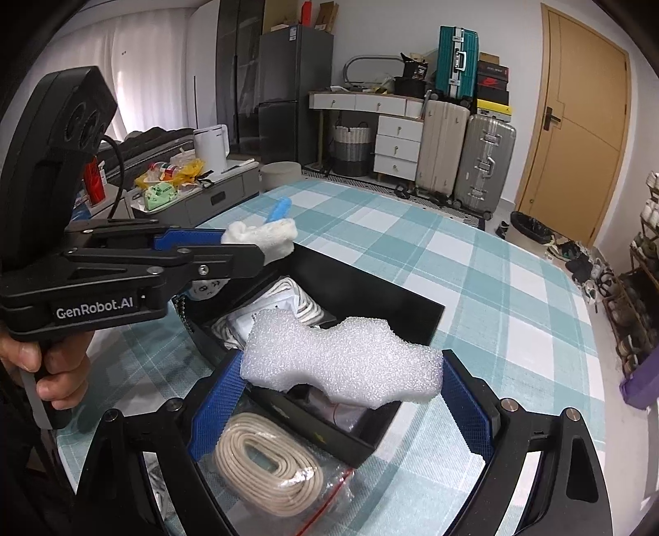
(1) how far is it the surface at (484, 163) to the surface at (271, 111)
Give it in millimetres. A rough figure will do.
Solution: 1893 mm
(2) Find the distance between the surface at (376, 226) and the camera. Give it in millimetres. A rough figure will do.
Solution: 421 mm
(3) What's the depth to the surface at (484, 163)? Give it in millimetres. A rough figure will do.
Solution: 1355 mm
